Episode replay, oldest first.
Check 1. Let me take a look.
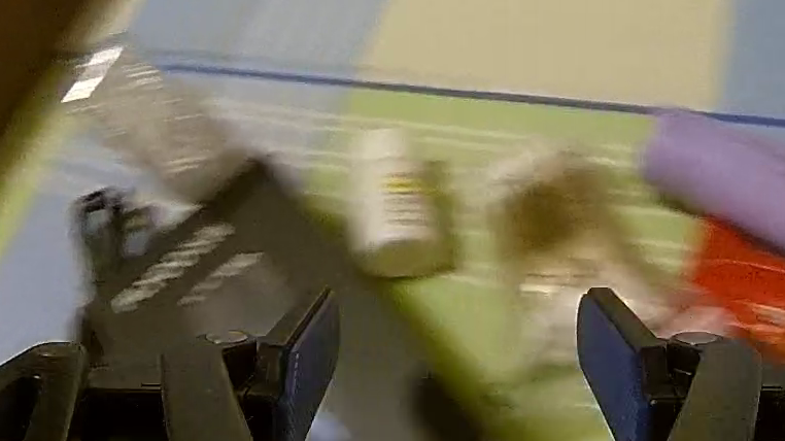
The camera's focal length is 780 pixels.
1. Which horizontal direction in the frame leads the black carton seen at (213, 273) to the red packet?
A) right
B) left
A
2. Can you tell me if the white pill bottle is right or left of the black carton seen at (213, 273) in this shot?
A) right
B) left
A
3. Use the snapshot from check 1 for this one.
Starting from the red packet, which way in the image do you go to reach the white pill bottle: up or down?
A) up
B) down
A
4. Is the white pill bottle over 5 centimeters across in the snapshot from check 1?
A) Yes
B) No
B
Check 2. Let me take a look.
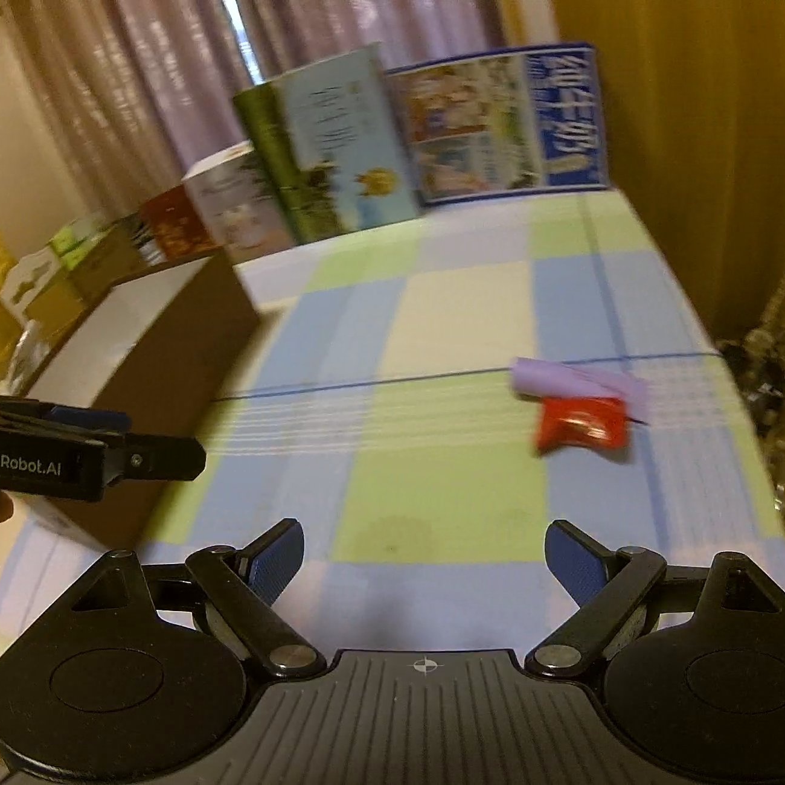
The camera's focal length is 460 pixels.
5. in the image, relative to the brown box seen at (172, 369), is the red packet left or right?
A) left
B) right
B
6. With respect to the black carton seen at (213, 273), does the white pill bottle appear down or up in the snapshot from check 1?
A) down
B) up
B
